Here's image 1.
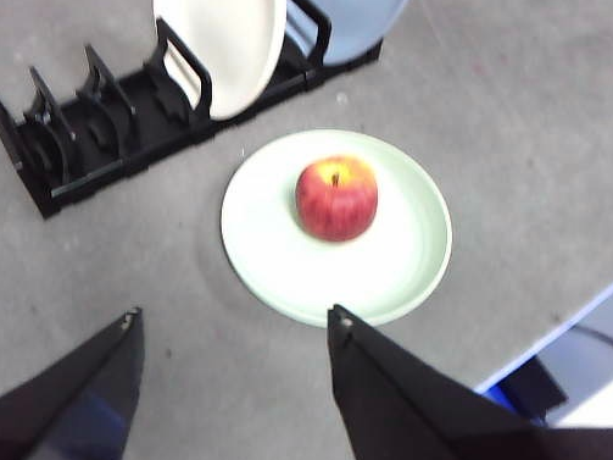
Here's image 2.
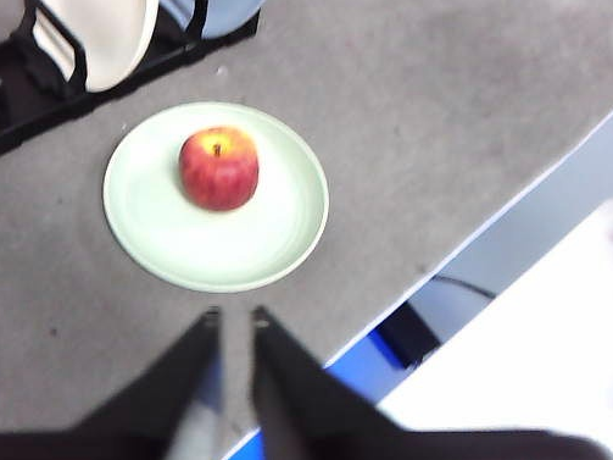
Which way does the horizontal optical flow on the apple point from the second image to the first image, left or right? right
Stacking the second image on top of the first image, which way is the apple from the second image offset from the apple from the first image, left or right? left
